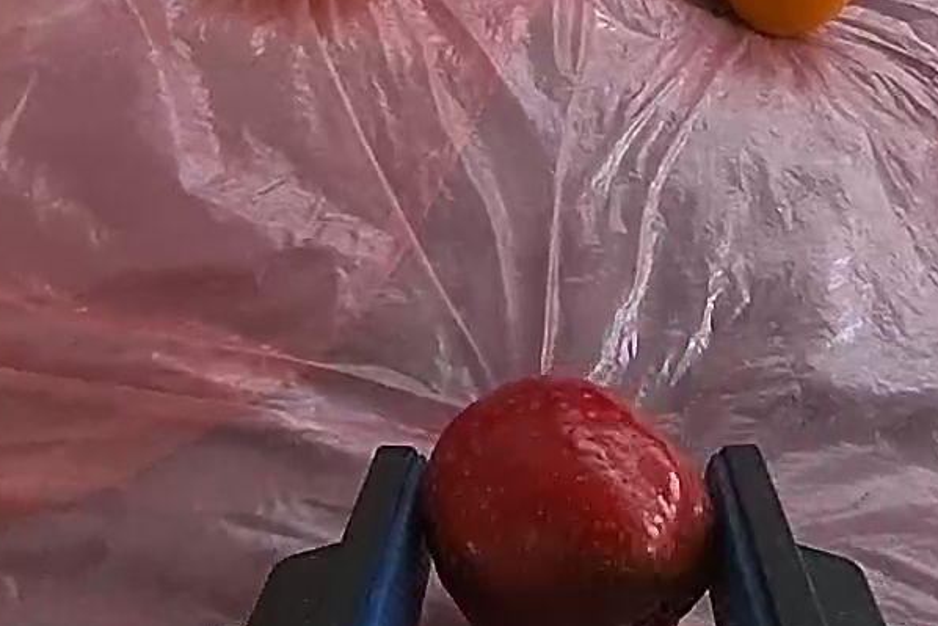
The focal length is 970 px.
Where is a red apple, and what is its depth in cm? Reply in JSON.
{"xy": [568, 534], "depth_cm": 9.7}
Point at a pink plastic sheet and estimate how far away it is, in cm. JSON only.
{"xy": [85, 187], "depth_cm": 15.0}
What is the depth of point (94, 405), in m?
0.131
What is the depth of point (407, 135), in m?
0.176
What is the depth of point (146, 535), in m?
0.123
